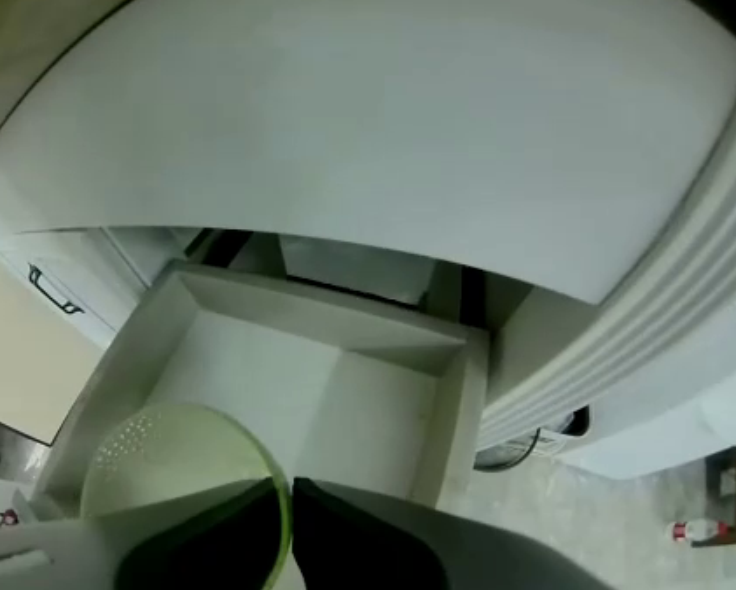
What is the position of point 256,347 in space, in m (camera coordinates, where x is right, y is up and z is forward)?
(-0.094, -0.043, 0.206)

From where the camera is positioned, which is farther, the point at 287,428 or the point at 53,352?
the point at 53,352

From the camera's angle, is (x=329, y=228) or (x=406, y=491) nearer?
(x=329, y=228)

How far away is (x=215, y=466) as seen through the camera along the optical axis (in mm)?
99

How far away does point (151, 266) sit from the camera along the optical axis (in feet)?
0.65

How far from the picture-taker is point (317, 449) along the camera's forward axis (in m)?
0.17

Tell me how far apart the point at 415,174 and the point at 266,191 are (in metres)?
0.05

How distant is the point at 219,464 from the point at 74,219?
203 millimetres

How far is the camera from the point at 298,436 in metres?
0.17

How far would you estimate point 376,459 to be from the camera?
0.17 metres

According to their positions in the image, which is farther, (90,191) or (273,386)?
(273,386)

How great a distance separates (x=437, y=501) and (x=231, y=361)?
18.4 centimetres

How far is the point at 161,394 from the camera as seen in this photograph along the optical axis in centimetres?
17.6

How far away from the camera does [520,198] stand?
3.00 inches

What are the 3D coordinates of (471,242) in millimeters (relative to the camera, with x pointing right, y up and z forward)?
(35, 18, 92)

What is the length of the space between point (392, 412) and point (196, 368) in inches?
6.72

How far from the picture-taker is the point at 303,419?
0.18 meters

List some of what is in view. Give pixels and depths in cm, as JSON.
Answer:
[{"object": "open drawer", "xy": [345, 407], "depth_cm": 18.5}, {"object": "pale green strainer bowl", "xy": [170, 459], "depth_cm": 9.2}]
